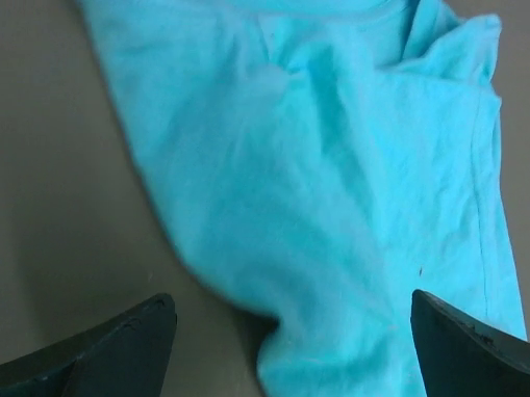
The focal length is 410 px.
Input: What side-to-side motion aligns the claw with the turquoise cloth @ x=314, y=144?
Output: right 1.1 centimetres
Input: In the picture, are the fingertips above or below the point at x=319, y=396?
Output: above
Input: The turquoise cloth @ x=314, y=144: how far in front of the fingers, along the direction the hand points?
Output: roughly 8.5 centimetres
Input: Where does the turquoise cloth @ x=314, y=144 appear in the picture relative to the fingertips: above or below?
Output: above
